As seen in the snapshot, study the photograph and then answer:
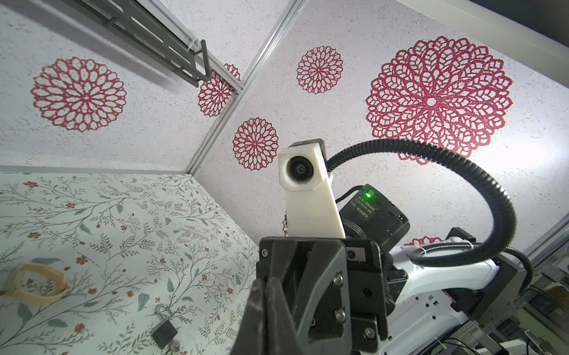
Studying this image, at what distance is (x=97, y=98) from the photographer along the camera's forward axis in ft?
1.580

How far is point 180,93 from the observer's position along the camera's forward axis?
0.646 metres

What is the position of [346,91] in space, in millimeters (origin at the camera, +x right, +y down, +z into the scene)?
(284, -284, 713)

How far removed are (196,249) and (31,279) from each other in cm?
30.3

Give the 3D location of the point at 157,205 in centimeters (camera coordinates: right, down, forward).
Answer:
(-32.5, 8.2, 59.1)

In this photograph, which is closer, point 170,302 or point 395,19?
point 170,302

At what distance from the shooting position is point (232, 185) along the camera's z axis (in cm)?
87.9

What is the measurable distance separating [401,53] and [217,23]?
23.32 inches

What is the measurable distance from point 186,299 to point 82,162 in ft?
1.473

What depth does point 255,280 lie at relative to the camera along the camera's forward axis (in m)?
0.090

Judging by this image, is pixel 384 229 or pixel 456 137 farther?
pixel 456 137

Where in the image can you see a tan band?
(37,284)

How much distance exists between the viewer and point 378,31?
2.212 feet

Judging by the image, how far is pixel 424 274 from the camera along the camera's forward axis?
27.4 cm

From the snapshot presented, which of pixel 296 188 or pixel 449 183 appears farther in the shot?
pixel 449 183

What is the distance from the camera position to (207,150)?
0.894 metres

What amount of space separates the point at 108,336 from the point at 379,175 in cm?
76.7

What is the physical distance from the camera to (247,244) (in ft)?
2.403
